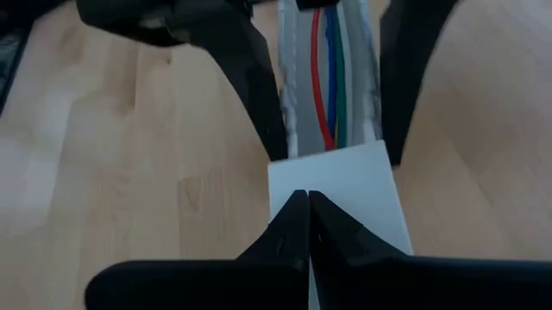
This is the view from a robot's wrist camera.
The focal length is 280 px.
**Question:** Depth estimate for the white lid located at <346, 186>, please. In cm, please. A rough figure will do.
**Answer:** Maybe 10 cm.

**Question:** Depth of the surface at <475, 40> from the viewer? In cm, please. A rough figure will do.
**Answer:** It's about 14 cm away.

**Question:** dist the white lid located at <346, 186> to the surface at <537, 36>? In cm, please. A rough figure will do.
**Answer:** Roughly 13 cm in a straight line.

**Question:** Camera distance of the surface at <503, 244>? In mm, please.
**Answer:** The depth is 106 mm.

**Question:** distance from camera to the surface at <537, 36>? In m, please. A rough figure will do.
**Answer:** 0.13 m or so.

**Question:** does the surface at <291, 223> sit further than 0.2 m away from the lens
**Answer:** No

